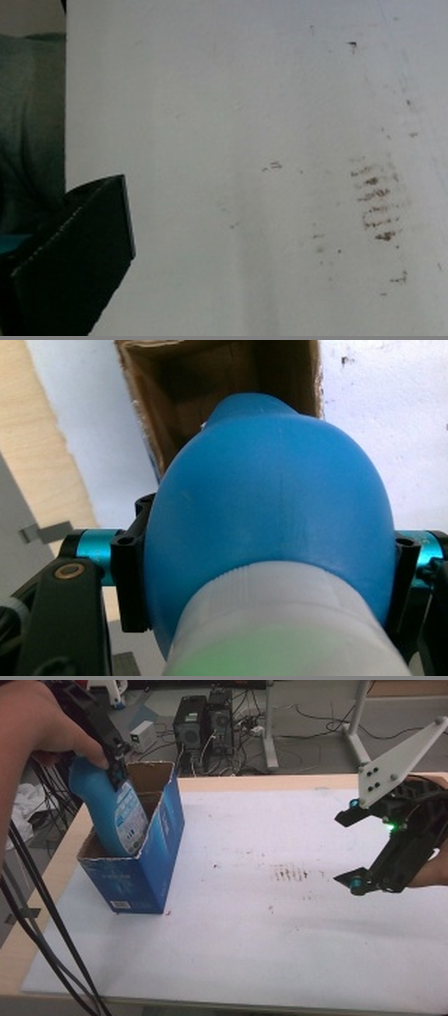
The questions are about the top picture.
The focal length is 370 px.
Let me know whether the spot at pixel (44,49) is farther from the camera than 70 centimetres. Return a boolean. False
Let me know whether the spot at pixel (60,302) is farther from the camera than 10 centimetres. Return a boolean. False
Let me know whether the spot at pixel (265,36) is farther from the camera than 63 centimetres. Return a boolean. False
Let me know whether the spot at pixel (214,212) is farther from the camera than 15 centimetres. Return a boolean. True
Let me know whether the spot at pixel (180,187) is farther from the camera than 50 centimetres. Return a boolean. False
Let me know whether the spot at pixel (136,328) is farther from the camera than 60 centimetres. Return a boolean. False
